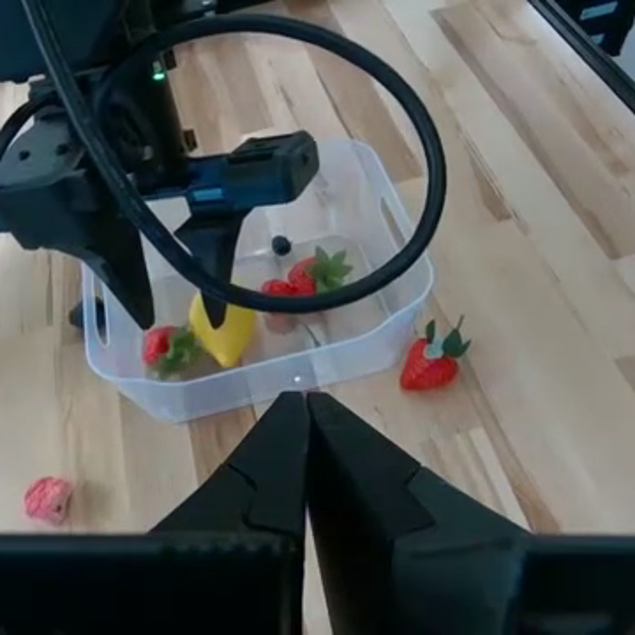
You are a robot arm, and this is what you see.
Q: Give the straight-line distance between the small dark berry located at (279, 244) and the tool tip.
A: 322 millimeters
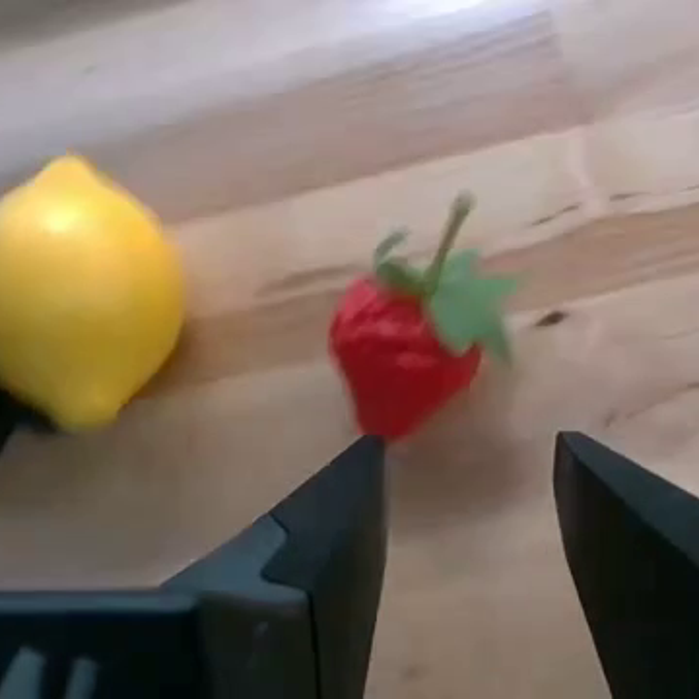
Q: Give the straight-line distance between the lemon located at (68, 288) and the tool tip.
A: 89 millimeters
